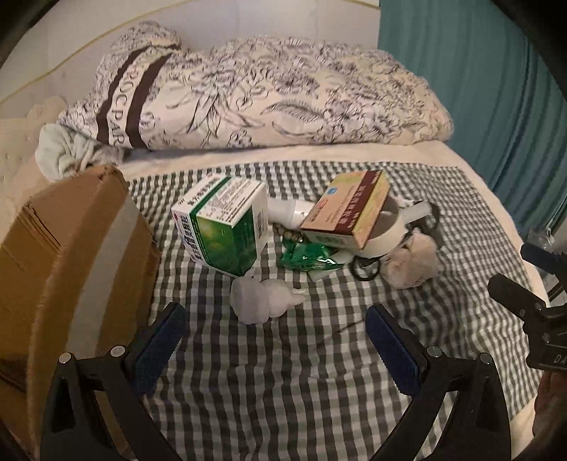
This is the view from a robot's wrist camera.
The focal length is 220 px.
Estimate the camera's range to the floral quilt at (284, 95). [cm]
Maybe 38.2 cm.
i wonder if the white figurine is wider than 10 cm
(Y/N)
N.
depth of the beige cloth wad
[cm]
Maybe 23.9 cm.
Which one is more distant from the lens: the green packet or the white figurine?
I think the green packet.
